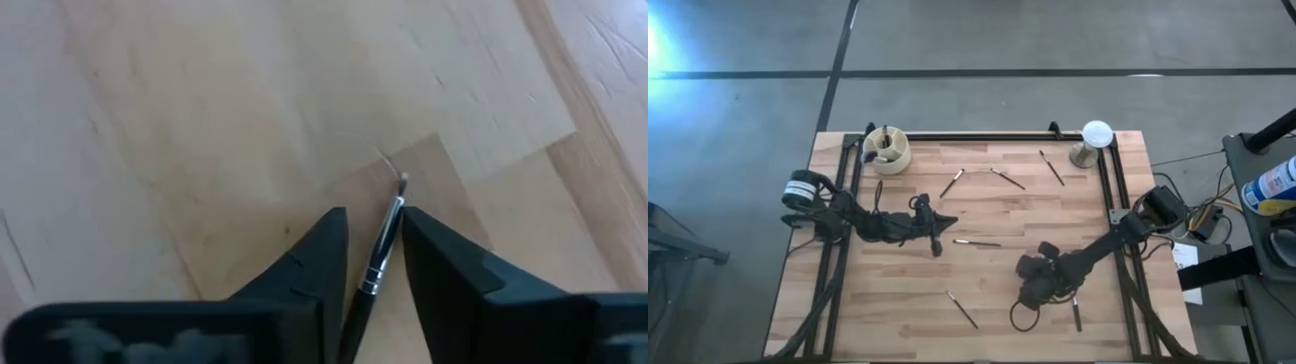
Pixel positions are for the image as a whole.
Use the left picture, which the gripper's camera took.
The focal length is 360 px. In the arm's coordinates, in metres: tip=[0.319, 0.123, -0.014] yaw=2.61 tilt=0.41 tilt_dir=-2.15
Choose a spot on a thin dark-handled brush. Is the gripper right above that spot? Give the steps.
Thin dark-handled brush: at (382, 238)
Spot straight below the gripper: (380, 224)
Error right in the picture ≈ 0.000 m
Error up in the picture ≈ -0.004 m
Picture right, in the arm's axes = (cos(yaw), sin(yaw)) = (cos(2.61), sin(2.61)) = (-0.862, 0.507)
Picture up, in the arm's axes = (-sin(yaw), cos(yaw)) = (-0.507, -0.862)
Move = error right * picture right + error up * picture up = 0.000 * (-0.862, 0.507) + (-0.004) * (-0.507, -0.862) = (0.002, 0.003) m
Goal = tip + move = (0.319, 0.123) + (0.002, 0.003) = (0.321, 0.126) m
Length of the move = sqrt(0.002^2 + 0.003^2) = 0.004 m
Lined up (within 0.02 m)? 0.004 < 0.02, so yes
